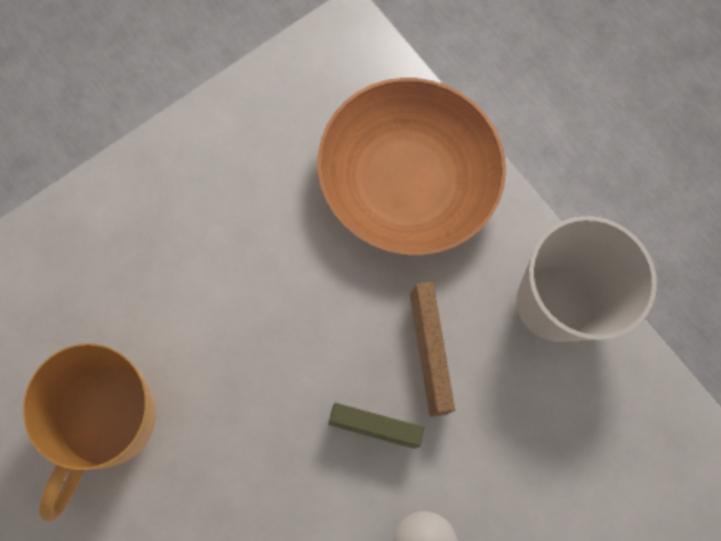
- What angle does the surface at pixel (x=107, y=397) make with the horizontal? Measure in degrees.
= 0
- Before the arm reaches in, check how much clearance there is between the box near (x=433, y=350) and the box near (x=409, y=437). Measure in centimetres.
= 1.3
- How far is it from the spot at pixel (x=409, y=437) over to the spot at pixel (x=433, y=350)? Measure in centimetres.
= 6.6
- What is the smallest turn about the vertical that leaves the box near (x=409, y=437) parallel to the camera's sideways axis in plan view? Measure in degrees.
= 14
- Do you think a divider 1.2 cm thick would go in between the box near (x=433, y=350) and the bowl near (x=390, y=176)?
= Yes
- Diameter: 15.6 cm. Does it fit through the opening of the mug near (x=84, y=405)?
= No
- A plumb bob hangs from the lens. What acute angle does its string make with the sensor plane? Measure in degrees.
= 76
